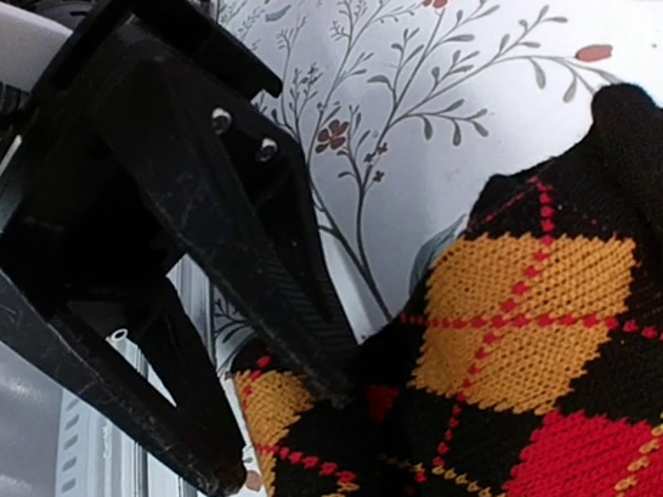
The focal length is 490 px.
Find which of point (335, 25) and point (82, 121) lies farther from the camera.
point (335, 25)

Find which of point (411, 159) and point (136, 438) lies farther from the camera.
point (411, 159)

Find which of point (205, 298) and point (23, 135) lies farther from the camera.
point (205, 298)

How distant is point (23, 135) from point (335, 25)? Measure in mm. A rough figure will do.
165

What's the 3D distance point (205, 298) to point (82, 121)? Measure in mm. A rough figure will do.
101

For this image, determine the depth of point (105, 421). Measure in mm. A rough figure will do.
190

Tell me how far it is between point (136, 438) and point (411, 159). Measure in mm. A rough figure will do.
108

